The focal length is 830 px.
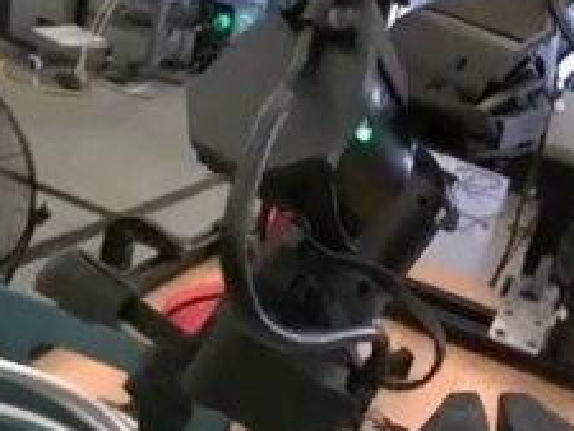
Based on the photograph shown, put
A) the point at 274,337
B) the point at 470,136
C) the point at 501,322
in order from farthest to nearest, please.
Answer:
the point at 501,322 > the point at 470,136 > the point at 274,337

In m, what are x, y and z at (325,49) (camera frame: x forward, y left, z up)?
(0.290, -0.014, 0.057)

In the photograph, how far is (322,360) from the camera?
31.4cm

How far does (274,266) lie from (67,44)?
14.976 ft

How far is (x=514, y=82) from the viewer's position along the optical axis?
351mm

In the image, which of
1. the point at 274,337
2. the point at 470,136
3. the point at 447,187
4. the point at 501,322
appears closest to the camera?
the point at 274,337

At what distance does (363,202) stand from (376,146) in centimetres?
2.7

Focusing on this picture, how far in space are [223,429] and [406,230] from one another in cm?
13.9

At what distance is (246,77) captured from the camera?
29.3 centimetres

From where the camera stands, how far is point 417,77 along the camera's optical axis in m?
0.347

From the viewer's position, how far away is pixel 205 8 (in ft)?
17.238

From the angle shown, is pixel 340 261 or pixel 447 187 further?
pixel 447 187

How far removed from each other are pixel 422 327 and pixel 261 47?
51.9cm

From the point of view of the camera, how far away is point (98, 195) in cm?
325.6

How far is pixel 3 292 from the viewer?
0.452m

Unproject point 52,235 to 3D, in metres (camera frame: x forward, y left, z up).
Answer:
(2.860, 0.758, -0.074)

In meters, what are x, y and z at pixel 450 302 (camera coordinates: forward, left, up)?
(0.814, -0.165, -0.087)

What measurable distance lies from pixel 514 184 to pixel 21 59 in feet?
13.574

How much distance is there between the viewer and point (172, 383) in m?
0.327

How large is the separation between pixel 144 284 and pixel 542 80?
42.3 centimetres

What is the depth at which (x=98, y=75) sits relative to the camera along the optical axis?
477.4 cm

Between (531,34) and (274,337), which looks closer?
(274,337)
